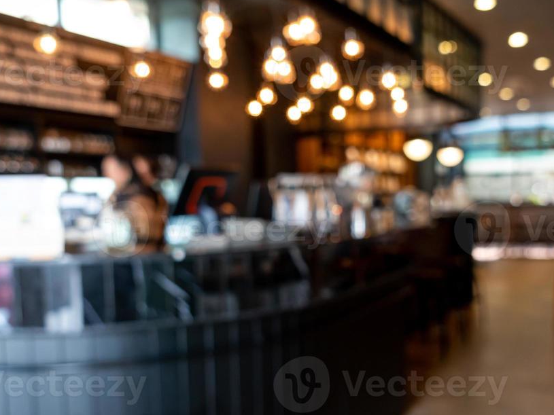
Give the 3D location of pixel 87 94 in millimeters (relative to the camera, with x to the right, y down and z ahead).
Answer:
(-1893, -1127, 6388)

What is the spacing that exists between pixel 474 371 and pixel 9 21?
16.8 ft

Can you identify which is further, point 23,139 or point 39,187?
point 23,139

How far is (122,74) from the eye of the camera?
6.76m

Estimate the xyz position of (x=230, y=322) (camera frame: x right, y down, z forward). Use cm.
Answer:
(-20, 52, 266)

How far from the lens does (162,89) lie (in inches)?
278

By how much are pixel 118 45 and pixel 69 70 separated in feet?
2.27

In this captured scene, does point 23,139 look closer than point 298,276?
No

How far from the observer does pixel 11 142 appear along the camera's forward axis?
19.1ft

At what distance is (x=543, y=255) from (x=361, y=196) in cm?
1135

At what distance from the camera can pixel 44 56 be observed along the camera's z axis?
5931 mm

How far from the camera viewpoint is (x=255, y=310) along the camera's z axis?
273 cm

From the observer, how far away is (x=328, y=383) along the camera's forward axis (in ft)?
10.1

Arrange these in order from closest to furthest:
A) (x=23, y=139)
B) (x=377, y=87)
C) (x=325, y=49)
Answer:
(x=23, y=139), (x=325, y=49), (x=377, y=87)

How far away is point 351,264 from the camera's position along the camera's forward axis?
3370 millimetres

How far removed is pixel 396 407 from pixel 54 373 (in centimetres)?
228

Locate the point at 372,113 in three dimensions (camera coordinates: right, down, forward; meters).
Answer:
(1.76, -1.72, 10.83)

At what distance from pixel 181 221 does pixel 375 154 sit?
857 centimetres

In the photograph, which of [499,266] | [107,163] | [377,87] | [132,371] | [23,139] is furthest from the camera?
[499,266]

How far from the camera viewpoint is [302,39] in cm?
437

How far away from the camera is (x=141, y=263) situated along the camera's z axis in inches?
99.2

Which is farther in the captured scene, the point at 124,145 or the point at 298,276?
the point at 124,145

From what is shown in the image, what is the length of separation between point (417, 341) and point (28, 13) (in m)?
4.87
